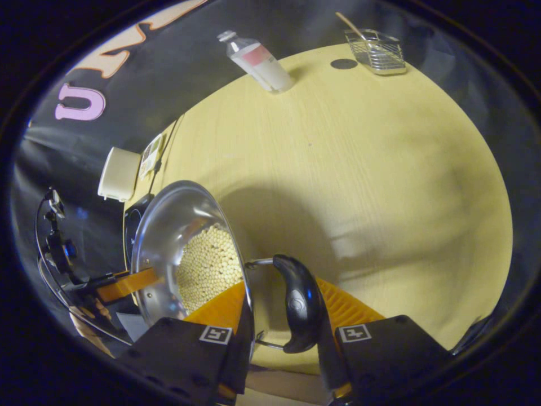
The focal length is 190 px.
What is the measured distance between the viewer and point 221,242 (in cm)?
22.4

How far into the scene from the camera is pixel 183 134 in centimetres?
47.3

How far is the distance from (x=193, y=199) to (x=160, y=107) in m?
0.533

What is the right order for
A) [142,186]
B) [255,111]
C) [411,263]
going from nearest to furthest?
1. [411,263]
2. [255,111]
3. [142,186]

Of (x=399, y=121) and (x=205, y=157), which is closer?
(x=399, y=121)

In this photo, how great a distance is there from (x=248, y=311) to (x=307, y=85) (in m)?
0.400

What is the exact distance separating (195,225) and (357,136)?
27.1cm

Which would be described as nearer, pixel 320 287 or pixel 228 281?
pixel 320 287

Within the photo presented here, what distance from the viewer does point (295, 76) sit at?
0.306 metres

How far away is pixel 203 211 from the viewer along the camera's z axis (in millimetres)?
228

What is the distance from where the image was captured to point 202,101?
1.571 feet

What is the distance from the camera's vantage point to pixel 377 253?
0.567 feet

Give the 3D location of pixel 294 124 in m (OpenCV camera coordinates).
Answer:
(0.038, -0.148, 0.274)

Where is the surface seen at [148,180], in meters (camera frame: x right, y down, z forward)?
(-0.442, -0.093, 0.542)

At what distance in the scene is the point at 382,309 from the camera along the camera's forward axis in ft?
0.487

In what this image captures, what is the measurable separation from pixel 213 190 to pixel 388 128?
319mm

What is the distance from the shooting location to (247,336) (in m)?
0.066
